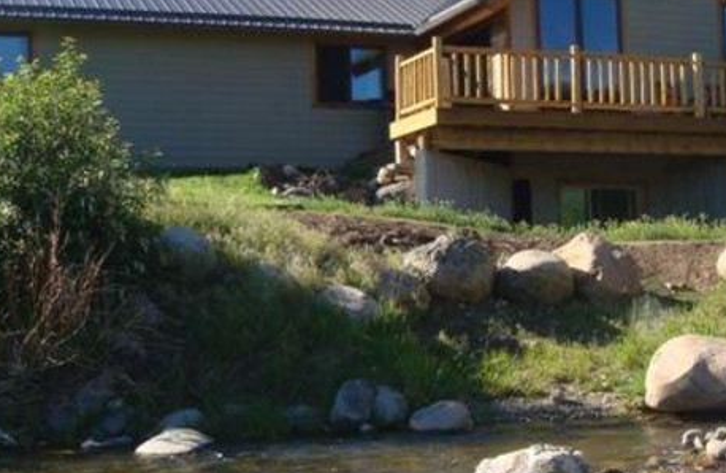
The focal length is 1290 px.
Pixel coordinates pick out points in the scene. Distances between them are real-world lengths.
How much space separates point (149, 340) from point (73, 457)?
239 centimetres

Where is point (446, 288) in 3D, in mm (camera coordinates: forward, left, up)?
(14517, -940, -582)

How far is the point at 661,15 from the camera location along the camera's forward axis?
75.0 feet

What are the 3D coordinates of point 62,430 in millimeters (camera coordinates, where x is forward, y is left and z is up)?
(11911, 2736, -1774)

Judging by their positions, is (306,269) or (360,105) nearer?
(306,269)

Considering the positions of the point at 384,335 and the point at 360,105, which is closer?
the point at 384,335

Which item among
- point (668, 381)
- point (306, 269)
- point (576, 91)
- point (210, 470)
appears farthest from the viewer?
point (576, 91)

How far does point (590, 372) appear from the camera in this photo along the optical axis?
43.3ft

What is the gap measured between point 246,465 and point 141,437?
1995 mm

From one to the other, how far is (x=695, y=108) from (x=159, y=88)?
30.2 ft

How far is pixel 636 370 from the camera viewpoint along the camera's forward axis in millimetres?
13131

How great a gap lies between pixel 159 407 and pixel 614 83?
1073 cm

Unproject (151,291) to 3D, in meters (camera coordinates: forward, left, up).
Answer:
(13.90, 2.25, -0.59)

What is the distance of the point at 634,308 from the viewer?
14.6 m

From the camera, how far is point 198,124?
75.3 feet

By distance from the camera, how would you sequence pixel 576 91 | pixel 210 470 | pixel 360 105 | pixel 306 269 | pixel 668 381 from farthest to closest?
pixel 360 105 → pixel 576 91 → pixel 306 269 → pixel 668 381 → pixel 210 470

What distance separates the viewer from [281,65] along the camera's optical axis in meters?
23.3

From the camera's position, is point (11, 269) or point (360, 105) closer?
point (11, 269)

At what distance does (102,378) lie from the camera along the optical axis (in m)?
12.6

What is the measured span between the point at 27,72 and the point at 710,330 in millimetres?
7822

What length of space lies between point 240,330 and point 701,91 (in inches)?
406

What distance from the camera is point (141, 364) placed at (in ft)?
42.5

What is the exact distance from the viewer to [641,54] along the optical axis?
2154 centimetres
